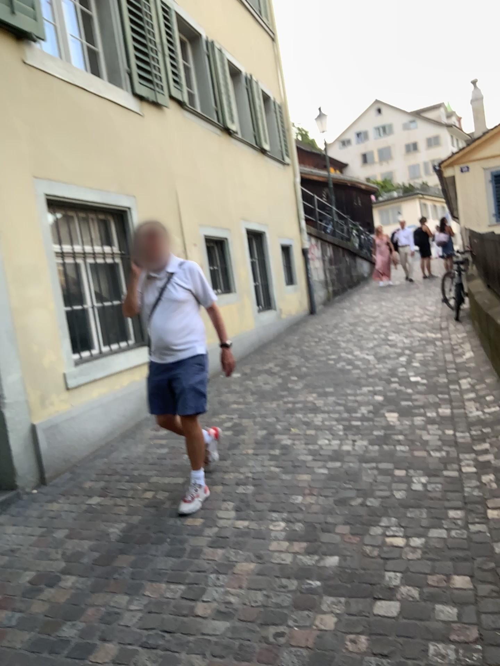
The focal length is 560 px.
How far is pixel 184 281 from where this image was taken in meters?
3.35

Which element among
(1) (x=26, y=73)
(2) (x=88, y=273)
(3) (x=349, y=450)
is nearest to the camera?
(3) (x=349, y=450)

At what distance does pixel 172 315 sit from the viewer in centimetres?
339

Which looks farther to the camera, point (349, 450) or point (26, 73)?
point (26, 73)

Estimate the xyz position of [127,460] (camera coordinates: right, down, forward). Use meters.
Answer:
(-0.92, 0.97, 4.20)

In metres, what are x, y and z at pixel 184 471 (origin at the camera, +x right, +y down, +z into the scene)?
(-0.46, 0.97, 3.90)

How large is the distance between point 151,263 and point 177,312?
338mm

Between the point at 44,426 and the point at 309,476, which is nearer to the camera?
the point at 309,476

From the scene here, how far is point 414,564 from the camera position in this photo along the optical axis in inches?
98.3

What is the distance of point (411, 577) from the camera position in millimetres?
2410

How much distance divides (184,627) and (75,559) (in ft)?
2.98

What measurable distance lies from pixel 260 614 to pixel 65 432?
2.44m

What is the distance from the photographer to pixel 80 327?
184 inches

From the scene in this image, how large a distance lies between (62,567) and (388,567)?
1624 millimetres

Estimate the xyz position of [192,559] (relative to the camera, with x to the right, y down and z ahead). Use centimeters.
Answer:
(-29, 113, 278)

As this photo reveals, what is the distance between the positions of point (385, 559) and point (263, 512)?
81 cm

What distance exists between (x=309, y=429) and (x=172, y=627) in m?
2.33

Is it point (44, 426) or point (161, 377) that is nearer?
point (161, 377)

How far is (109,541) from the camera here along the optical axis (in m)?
3.06

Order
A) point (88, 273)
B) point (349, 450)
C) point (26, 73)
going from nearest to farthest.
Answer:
1. point (349, 450)
2. point (26, 73)
3. point (88, 273)

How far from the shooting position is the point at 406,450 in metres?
3.76

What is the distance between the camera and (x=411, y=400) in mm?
4766

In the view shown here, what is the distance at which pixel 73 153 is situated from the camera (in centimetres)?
481
